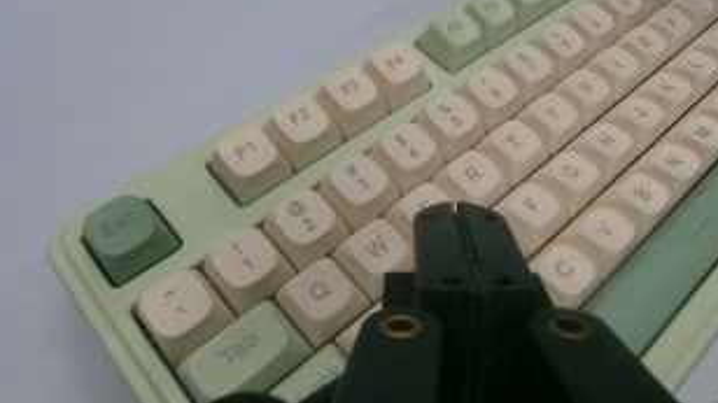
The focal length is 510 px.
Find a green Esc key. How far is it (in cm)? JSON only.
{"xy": [131, 241], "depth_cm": 12.7}
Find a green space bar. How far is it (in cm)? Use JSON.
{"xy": [639, 299], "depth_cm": 13.3}
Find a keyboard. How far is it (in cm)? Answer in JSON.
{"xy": [639, 99], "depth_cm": 17.2}
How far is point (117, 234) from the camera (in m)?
0.127
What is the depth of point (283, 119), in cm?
14.9
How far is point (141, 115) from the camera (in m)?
0.201
